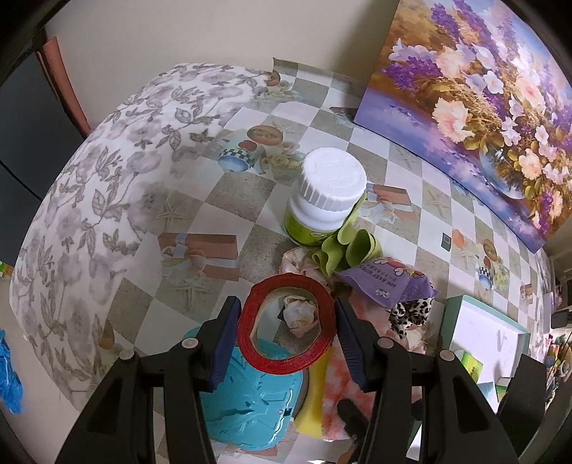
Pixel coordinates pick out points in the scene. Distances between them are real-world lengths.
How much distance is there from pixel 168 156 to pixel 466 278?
1.543ft

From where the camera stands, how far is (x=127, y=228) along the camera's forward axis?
0.221 metres

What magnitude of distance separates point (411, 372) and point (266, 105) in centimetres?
38.7

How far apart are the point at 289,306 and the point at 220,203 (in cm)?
13.9

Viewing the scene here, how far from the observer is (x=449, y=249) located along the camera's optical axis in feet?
0.833

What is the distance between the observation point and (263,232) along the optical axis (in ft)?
0.774

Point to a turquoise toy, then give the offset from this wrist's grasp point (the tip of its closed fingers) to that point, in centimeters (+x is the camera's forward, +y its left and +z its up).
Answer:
(250,393), offset (-2.4, 2.0, -5.2)

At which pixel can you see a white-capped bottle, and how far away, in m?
[325,193], 0.142 m

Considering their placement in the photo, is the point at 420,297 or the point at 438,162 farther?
the point at 438,162

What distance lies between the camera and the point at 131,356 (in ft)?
0.208

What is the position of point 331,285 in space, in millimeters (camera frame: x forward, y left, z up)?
(194, -42, -36)

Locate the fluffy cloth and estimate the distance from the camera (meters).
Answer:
(340, 386), 0.155 meters

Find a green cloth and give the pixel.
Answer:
(343, 246)

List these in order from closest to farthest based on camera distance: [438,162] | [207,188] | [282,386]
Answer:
[282,386]
[207,188]
[438,162]

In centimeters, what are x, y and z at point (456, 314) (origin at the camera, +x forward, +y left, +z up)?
(19.3, -20.4, -8.3)

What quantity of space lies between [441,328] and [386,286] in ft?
0.525

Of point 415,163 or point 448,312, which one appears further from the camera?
point 415,163

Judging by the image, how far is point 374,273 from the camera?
0.164 metres

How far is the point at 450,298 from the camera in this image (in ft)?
0.717

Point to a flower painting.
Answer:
(483, 89)

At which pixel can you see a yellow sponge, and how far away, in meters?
(311, 403), 0.165 meters

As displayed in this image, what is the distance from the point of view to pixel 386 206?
264mm

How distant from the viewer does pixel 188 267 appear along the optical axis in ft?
0.705
